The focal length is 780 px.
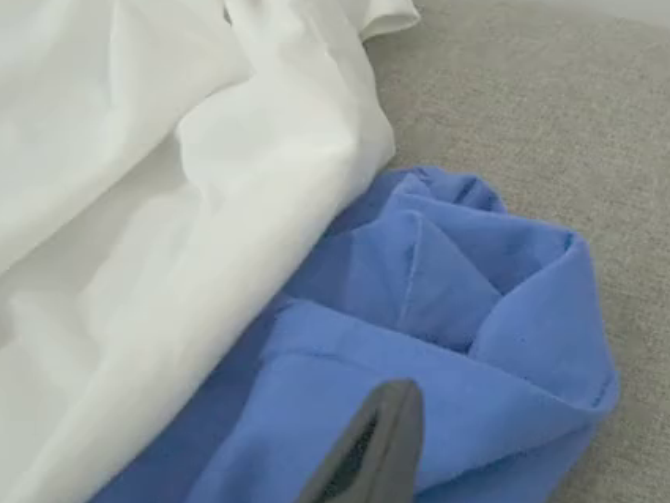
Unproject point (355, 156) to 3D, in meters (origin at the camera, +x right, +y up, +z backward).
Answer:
(0.006, 0.026, -0.221)

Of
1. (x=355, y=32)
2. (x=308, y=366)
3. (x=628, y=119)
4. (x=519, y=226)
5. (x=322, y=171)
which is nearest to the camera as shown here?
(x=308, y=366)

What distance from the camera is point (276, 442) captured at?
0.529 feet

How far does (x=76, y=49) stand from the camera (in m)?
0.29

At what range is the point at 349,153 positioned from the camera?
0.22 metres

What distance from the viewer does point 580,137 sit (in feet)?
0.86

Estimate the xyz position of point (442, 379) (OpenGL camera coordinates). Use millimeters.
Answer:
(20, -25, -154)

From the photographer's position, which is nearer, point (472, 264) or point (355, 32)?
point (472, 264)

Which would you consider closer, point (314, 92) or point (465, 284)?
point (465, 284)

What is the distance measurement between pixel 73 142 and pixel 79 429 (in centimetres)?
12.1

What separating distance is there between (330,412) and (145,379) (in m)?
0.04

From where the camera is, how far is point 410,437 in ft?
0.34

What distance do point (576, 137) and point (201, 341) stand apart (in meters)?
0.15

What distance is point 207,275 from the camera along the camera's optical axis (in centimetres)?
19.3

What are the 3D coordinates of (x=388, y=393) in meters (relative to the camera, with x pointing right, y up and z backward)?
(0.007, -0.019, -0.105)

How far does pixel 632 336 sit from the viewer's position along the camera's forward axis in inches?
7.90

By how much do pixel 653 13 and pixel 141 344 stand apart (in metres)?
0.39

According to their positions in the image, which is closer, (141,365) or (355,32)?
(141,365)

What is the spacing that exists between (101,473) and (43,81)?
0.546 ft

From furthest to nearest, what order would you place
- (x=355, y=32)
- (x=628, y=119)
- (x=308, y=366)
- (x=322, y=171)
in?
(x=355, y=32)
(x=628, y=119)
(x=322, y=171)
(x=308, y=366)

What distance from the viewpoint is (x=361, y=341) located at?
16.8 cm

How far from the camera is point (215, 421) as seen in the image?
0.17 m

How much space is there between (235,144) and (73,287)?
0.06 m
